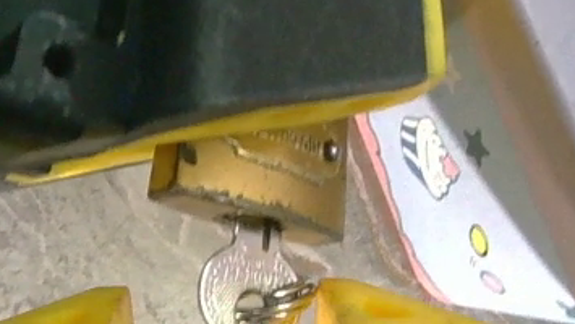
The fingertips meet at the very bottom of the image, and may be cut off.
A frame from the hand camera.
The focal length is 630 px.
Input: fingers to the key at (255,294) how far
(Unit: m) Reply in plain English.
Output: The Euclidean distance from the gripper fingertips to the key at (255,294) is 0.010 m.
